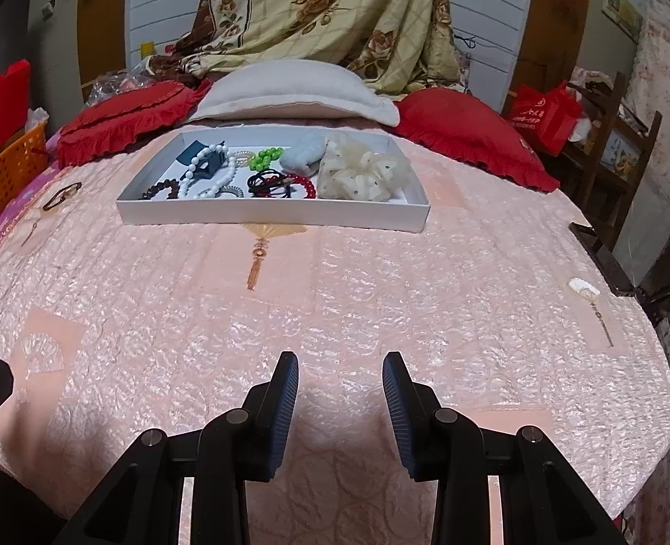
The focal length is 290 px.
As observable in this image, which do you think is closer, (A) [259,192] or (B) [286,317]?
(B) [286,317]

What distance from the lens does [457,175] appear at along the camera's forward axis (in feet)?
1.39

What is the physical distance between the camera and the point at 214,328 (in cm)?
19.4

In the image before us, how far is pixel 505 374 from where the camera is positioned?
0.19 m

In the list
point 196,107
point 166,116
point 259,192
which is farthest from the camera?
point 196,107

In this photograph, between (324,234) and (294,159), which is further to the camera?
(294,159)

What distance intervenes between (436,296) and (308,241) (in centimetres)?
12.6

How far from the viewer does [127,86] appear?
2.311 feet

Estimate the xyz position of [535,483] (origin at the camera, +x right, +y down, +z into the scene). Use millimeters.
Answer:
(49, 50, 44)

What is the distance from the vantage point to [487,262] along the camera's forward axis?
278mm

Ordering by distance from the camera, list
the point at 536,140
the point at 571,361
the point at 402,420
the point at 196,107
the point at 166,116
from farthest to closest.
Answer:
the point at 536,140, the point at 196,107, the point at 166,116, the point at 571,361, the point at 402,420

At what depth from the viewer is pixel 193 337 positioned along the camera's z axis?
0.611 ft

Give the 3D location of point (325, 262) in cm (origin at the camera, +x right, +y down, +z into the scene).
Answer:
(-0.8, -0.9, 25.3)

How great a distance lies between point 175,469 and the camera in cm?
6.0

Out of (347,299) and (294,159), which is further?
(294,159)

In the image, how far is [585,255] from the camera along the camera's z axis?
0.33 metres

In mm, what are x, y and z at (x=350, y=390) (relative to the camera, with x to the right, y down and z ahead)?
(10, 75, 174)

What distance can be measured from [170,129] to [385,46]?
0.80 meters

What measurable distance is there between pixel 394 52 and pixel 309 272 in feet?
3.32

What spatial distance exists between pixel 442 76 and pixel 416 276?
3.406ft

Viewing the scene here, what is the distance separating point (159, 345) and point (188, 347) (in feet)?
0.08

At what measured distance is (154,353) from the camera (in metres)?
0.17

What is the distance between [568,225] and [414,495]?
0.49 m
